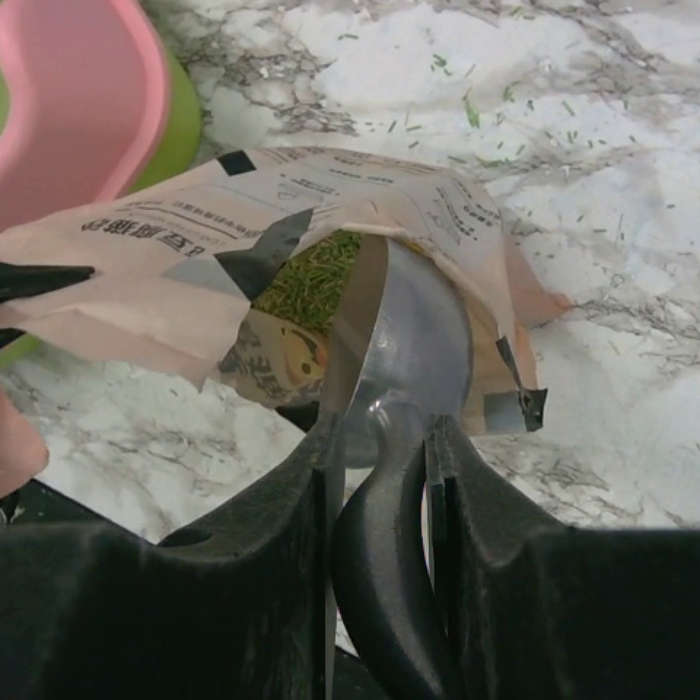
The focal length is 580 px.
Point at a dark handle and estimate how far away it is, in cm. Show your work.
Location: (381, 584)
Endpoints: (331, 565), (424, 551)
Size in pixels = sqrt((424 - 331)^2 + (565 - 551)^2) = 94 px
Real size ≈ 1.7 cm
Distance = focal length * real size / size in pixels = 580 * 1.7 / 94 = 10.5 cm
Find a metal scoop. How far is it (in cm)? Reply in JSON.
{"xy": [401, 331], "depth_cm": 16.4}
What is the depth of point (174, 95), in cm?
38.8
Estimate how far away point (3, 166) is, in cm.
32.6
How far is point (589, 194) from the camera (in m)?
0.382
